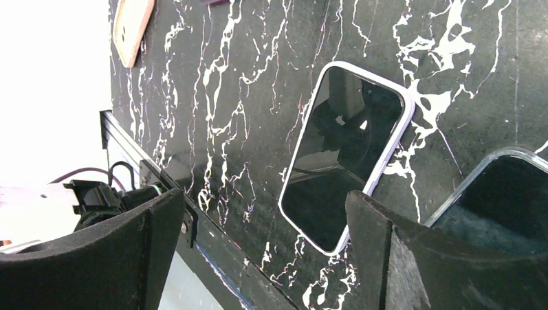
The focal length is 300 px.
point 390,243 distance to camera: 9.0 cm
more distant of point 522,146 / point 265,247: Point 265,247
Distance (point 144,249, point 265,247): 24.6 cm
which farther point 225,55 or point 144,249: Point 225,55
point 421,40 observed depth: 18.5 cm
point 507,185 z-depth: 15.6 cm
